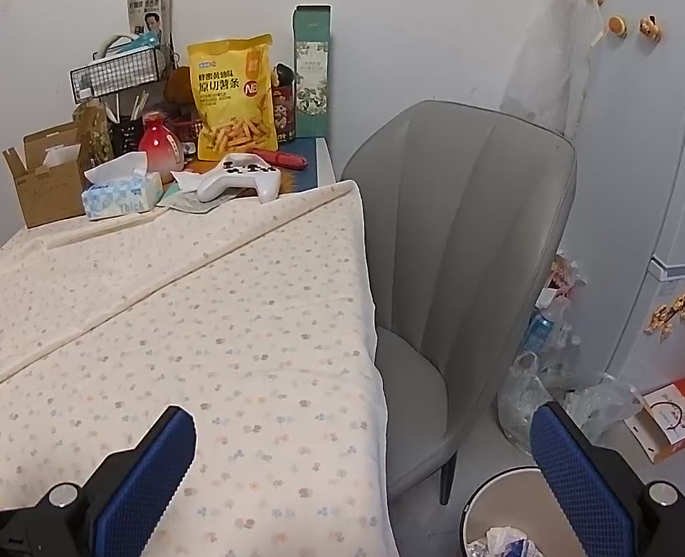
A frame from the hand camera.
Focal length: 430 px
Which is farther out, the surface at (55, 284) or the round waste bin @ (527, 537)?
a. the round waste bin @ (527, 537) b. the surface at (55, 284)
a
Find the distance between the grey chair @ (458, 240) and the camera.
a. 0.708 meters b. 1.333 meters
a
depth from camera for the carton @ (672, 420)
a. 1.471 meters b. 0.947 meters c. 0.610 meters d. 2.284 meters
b
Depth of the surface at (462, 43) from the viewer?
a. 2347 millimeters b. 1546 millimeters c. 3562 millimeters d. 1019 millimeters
d
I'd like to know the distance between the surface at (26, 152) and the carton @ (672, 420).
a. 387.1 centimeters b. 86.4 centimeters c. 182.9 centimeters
c
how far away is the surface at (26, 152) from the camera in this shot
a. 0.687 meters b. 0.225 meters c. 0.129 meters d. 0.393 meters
a
